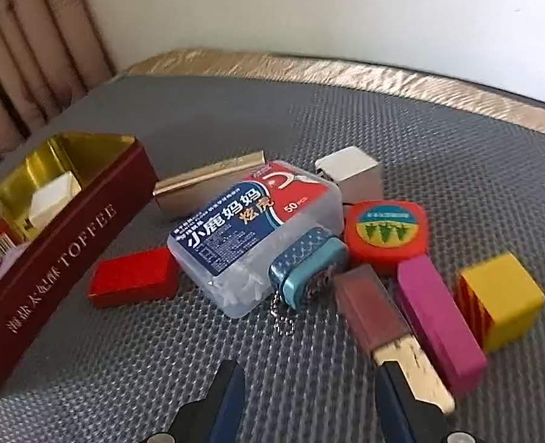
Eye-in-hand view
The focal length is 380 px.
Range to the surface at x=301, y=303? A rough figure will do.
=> 7 inches
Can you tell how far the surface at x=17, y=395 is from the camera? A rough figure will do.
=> 7 inches
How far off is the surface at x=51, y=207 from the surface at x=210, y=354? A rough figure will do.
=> 9 inches
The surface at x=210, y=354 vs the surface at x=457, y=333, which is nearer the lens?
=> The surface at x=457, y=333
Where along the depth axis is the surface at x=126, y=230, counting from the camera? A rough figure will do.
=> 11 inches
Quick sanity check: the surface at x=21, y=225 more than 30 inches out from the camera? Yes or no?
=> No
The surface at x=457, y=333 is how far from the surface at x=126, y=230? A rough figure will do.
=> 9 inches
